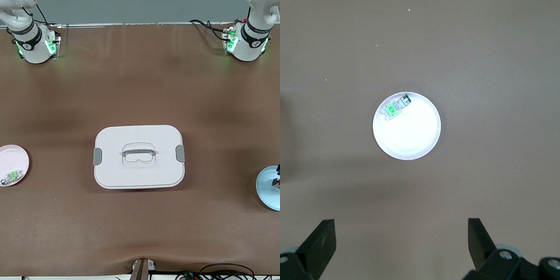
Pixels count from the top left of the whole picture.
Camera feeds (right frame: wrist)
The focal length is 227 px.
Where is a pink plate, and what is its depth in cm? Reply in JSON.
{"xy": [406, 137], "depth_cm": 62.4}
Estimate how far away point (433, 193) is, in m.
0.64
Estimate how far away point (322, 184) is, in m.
0.64
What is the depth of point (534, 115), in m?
0.62
